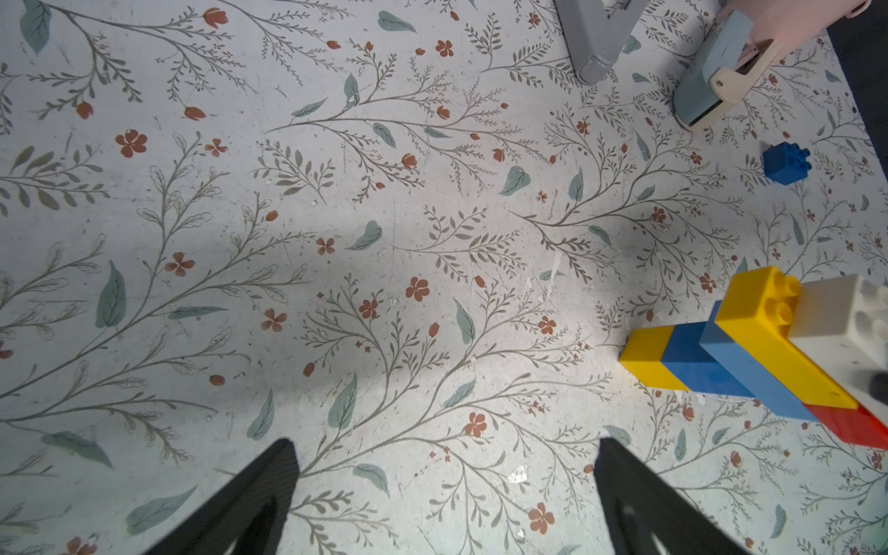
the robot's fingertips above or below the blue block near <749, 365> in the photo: Below.
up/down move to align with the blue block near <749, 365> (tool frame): 3 cm down.
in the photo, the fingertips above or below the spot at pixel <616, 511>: Above.
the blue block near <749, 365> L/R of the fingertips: Right.
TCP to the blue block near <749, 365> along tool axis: 7 cm.
